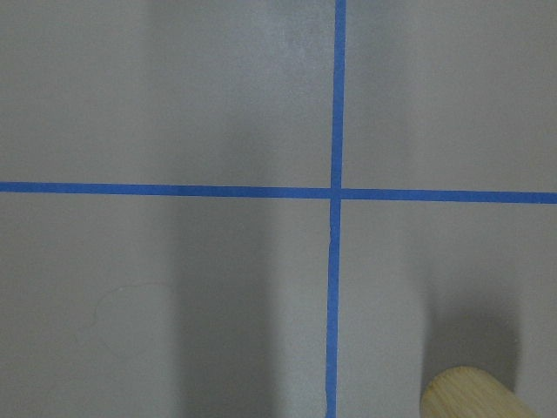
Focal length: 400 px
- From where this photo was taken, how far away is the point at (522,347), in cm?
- 35.9 cm
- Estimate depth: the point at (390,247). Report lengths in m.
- 0.369 m
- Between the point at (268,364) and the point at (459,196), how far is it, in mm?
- 234 mm
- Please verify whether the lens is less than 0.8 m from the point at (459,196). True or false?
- True
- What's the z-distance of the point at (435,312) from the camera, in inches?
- 14.4 in
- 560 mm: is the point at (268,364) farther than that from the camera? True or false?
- False
